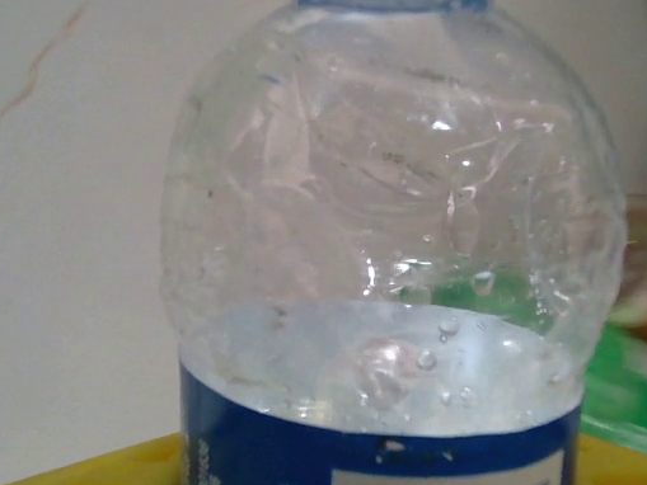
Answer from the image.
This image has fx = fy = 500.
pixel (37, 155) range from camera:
205 mm
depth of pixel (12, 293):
196 mm
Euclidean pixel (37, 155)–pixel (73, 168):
14 mm
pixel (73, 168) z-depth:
206 mm
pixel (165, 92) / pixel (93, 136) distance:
35 mm
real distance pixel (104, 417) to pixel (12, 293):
59 mm
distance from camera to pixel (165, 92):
216 mm
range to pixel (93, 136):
209 mm
